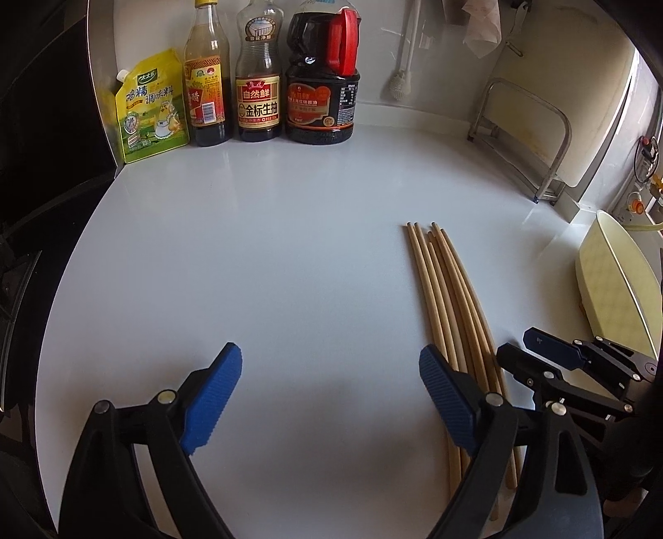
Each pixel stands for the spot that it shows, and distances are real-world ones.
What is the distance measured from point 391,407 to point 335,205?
181 mm

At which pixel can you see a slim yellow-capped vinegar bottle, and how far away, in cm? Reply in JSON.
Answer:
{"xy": [207, 83], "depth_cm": 22.8}

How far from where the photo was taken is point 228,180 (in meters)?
0.254

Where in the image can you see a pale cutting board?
[576, 104]

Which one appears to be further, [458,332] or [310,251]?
[310,251]

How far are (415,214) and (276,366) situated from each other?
192mm

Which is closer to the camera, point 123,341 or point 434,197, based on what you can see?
point 123,341

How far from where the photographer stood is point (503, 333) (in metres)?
0.167

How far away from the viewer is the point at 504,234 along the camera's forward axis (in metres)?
0.243

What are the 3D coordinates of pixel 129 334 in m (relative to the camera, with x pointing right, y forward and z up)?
(-0.148, 0.141, -0.042)

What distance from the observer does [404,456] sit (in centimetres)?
11.6

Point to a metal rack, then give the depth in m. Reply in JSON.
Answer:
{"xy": [526, 137], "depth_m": 0.292}

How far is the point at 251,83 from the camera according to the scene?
241 mm

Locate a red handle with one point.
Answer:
(343,45)

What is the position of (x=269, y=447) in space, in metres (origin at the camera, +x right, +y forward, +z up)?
(-0.034, 0.115, -0.093)

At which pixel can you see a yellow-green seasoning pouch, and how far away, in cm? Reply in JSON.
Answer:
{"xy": [151, 108], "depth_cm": 25.0}

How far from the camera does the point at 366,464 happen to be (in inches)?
4.43

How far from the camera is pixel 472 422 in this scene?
2.48 inches

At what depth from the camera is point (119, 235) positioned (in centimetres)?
19.6

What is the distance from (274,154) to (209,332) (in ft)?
0.790

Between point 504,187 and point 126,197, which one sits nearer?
point 126,197

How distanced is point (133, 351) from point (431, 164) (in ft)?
1.315
